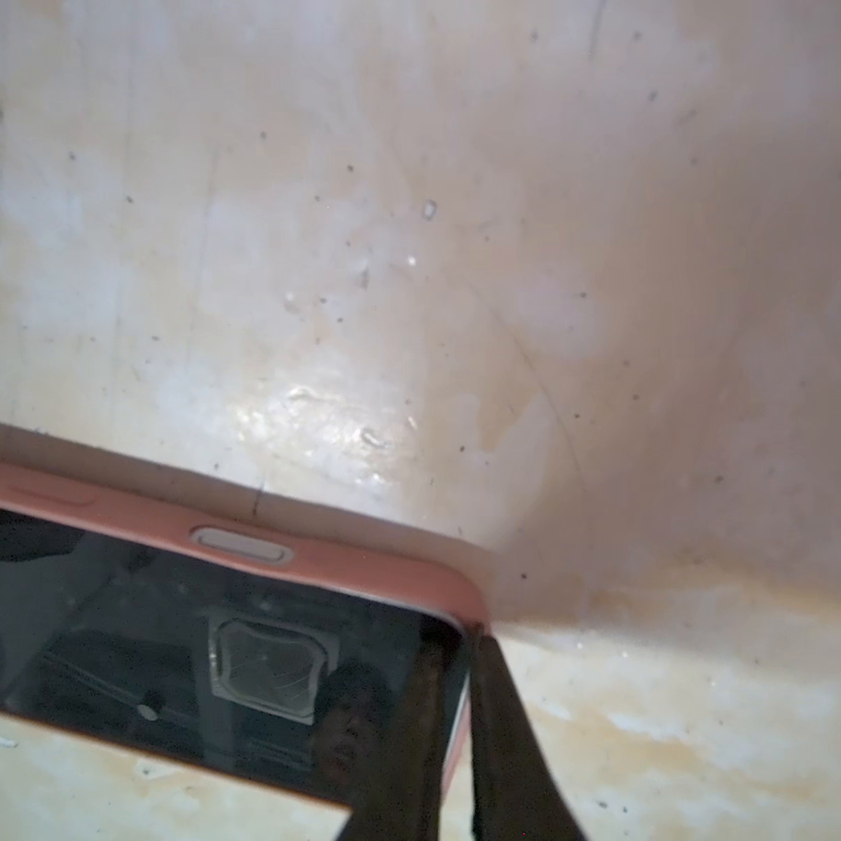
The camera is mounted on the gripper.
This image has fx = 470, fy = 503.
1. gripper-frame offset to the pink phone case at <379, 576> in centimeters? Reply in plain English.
1.4 centimeters left, 1.9 centimeters up and 0.7 centimeters forward in the hand's frame.
